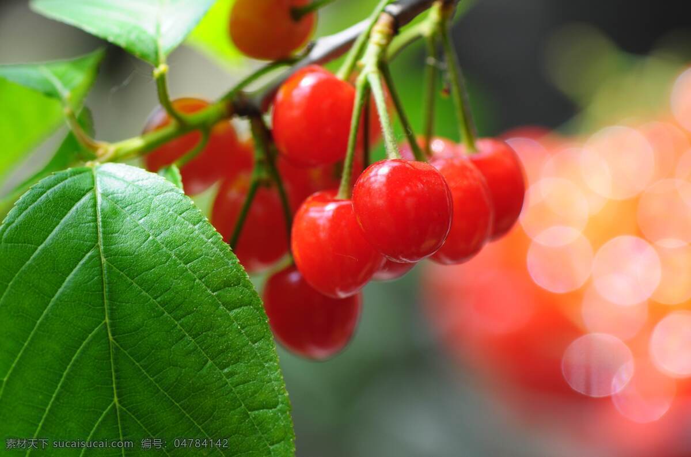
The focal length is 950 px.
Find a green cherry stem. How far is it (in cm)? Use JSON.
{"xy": [457, 84], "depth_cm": 18.1}
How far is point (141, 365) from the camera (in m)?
0.149
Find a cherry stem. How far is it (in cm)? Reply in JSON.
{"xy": [273, 170], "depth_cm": 18.0}
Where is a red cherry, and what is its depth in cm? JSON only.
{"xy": [332, 246], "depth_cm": 15.5}
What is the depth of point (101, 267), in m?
0.150
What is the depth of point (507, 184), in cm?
18.0
